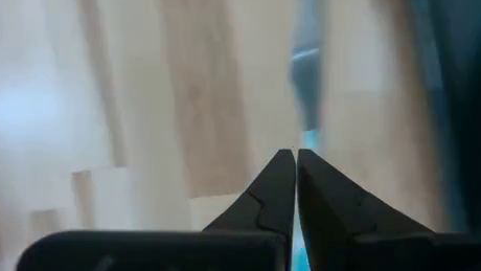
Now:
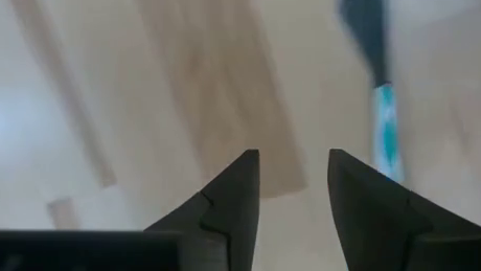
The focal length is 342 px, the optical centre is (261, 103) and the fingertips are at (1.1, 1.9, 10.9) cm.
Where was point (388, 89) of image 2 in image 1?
[314, 133]
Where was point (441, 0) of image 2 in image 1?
[357, 80]
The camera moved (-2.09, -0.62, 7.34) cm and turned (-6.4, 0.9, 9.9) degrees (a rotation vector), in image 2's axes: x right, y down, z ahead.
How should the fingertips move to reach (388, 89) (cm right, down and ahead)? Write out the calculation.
Same point in image 1: (314, 133)
Lens distortion: small
Without the rotation = (314, 133) rotated by (6.4, -0.9, -9.9) degrees = (309, 86)
Shift in x = 309 - 388 = -79 px
Pixels from centre = 309 - 261 = 48 px
Depth = (focal length * move right - pixels from centre * move ahead) / shift = (342 * (-2.09) - 48 * 7.34) / (-79) = (-714.78 - 352.32) / (-79) = -1067.1 / (-79) = 13.5 cm
Right of the camera = (x - centre x) * depth / focal length = (388 - 261) * 13.5 / 342 = 5.0 cm
Down from the camera = (y - centre y) * depth / focal length = (89 - 103) * 13.5 / 342 = -0.6 cm
From the fingertips = (right, down, depth) - fingertips = (5.0, -0.6, 13.5) - (1.1, 1.9, 10.9) = (3.9, -2.5, 2.6) cm
If I closed now, would that point be between the fingertips? no
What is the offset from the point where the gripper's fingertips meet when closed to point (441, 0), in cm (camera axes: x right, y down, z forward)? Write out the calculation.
Same point in image 1: (357, 80)
Lens distortion: small
Without the rotation = (357, 80) rotated by (6.4, -0.9, -9.9) degrees = (344, 26)
Shift in x = 344 - 441 = -97 px
Pixels from centre = 344 - 261 = 83 px
Depth = (focal length * move right - pixels from centre * move ahead) / shift = (342 * (-2.09) - 83 * 7.34) / (-97) = (-714.78 - 609.22) / (-97) = -1324 / (-97) = 13.6 cm
Right of the camera: about 7.3 cm
Down from the camera: about -4.2 cm
From the fingertips = (right, down, depth) - fingertips = (7.3, -4.2, 13.6) - (1.1, 1.9, 10.9) = (6.2, -6.1, 2.7) cm
If I closed now, would that point be between the fingertips? no
